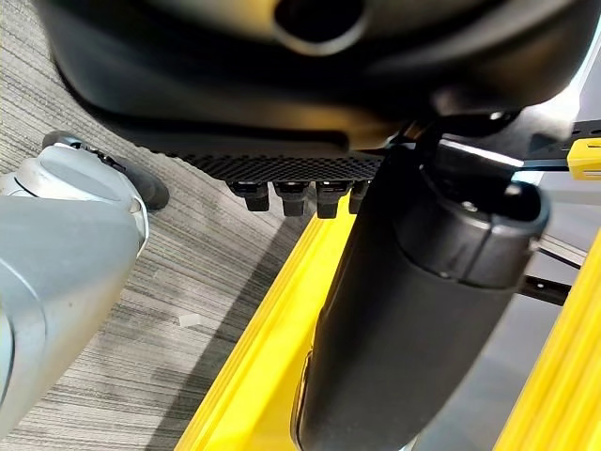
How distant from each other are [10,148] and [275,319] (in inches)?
18.89

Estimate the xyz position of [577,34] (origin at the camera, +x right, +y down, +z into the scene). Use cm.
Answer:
(3.5, -2.7, 3.7)

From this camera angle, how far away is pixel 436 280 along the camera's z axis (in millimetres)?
50

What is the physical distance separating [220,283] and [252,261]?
8.1 centimetres

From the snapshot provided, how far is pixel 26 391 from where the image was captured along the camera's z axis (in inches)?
4.94

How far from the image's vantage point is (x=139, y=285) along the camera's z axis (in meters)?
0.529

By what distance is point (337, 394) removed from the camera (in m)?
0.072

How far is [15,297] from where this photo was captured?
122mm

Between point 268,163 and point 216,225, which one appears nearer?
point 268,163

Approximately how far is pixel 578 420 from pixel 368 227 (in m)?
0.252

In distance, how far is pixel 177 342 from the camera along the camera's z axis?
583mm

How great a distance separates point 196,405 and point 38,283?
61.7 centimetres

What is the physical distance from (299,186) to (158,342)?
583 mm

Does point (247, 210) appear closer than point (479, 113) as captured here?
No

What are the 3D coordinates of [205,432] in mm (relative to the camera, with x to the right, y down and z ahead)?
(-175, 315, 454)

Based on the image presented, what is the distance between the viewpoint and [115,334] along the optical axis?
0.523 metres

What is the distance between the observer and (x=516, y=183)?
1.97 inches

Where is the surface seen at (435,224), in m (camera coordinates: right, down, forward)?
(0.020, -0.002, 0.048)

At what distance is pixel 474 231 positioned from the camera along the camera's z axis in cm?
4.6

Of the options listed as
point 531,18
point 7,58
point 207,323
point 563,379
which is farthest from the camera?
point 207,323

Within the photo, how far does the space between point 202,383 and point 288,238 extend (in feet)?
1.225

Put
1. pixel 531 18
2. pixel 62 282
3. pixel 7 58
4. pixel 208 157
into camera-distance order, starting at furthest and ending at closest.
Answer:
pixel 7 58, pixel 62 282, pixel 208 157, pixel 531 18
